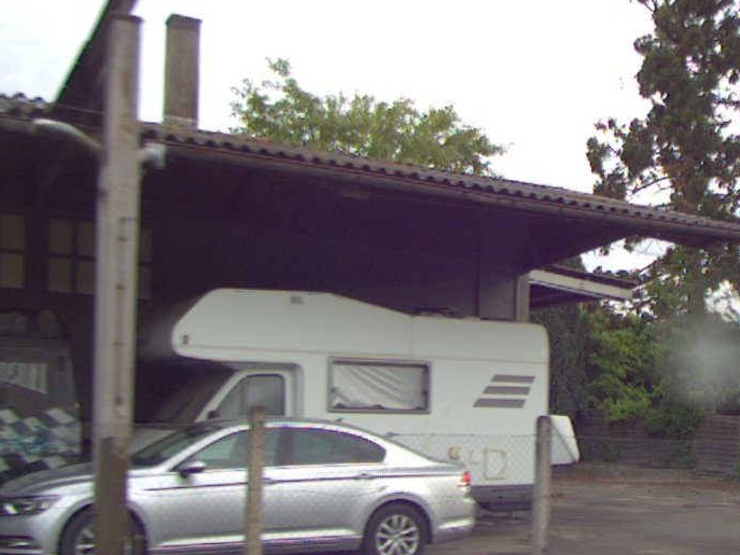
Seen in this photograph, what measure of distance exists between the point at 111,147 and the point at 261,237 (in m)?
7.19

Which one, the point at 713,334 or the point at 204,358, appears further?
the point at 713,334

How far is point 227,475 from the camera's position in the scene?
31.8 ft

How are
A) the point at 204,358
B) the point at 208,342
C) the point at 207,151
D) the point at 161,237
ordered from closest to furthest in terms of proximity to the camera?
the point at 207,151, the point at 208,342, the point at 204,358, the point at 161,237

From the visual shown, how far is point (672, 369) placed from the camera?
35988 millimetres

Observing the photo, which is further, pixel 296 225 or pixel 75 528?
pixel 296 225

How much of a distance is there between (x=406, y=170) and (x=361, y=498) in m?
3.25

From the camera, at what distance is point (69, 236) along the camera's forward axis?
14639 millimetres

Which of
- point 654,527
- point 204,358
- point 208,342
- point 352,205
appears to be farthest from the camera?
point 352,205

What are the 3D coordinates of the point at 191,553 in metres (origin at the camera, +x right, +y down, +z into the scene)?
(-1.77, 2.63, 10.52)

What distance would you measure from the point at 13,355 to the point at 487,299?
7749 millimetres

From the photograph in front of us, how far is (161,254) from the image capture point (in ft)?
49.5

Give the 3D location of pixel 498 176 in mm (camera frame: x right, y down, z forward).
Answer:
(1585, -1175, 13105)

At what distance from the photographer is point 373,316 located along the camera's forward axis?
12947 millimetres

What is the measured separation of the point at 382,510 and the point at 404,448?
0.65 m

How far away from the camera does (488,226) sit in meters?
17.3

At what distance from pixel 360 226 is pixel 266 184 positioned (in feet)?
10.3

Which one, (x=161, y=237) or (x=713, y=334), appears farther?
(x=713, y=334)

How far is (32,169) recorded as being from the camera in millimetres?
14032

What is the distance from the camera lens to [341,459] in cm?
1026

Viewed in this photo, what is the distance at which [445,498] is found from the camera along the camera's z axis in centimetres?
1052

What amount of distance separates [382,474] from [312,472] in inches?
29.7

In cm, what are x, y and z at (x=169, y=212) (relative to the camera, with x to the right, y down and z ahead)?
(-271, -82, 1520)
